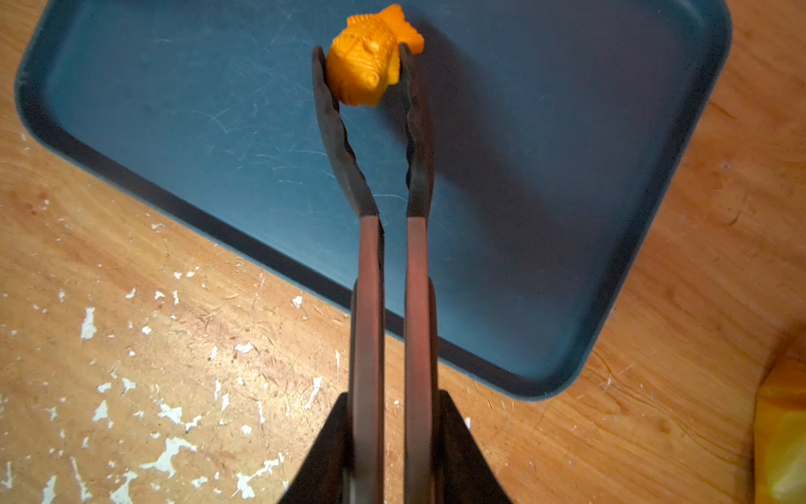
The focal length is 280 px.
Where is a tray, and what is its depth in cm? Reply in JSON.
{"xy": [174, 108], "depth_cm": 18.0}
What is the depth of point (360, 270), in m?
0.089
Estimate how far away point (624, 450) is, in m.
0.190
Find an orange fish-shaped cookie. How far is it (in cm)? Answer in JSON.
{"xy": [365, 65], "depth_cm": 13.6}
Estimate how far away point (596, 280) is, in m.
0.185
